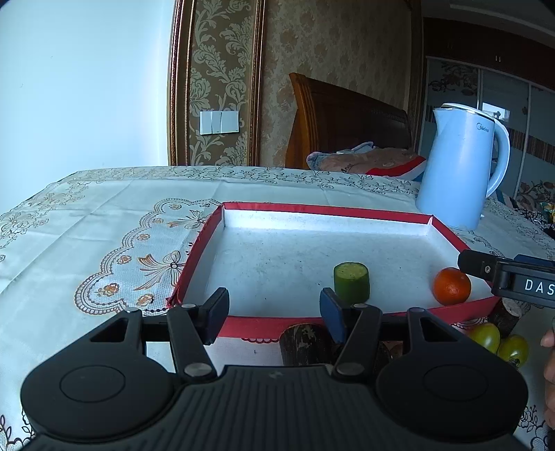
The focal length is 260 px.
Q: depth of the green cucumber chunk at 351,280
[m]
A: approximately 0.214 m
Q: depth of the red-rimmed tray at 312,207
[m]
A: approximately 0.341 m
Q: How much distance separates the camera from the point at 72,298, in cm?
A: approximately 19.1 cm
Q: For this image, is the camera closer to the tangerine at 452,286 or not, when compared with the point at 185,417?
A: no
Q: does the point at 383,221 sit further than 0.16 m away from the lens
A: yes
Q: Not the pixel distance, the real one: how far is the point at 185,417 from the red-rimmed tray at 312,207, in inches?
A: approximately 12.4 in
